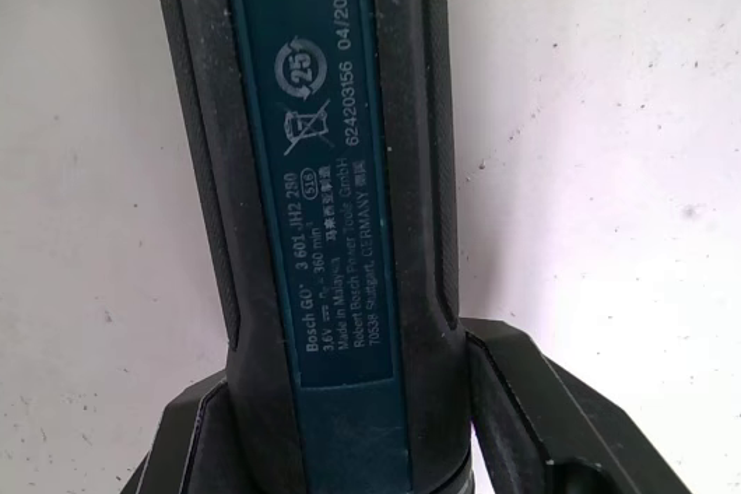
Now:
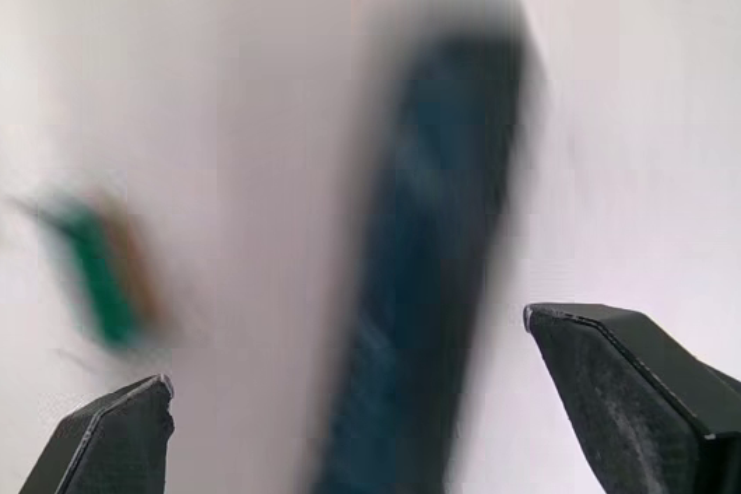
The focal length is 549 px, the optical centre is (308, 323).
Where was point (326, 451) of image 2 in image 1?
moved
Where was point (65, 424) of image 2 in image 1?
on the gripper
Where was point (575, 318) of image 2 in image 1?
on the gripper
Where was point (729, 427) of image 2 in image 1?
on the gripper
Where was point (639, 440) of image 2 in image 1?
on the gripper
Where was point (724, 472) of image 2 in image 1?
on the gripper
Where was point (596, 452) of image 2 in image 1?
on the gripper
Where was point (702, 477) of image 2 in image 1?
on the gripper
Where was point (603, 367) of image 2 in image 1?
on the gripper
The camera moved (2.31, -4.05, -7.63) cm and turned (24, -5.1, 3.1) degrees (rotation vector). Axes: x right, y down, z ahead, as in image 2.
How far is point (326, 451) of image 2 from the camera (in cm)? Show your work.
In image 1: it moved, so can't triangulate
Depth ≈ 15.7 cm
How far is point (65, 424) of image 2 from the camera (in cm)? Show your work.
In image 1: it moves with the camera, so can't triangulate
Depth ≈ 8.2 cm
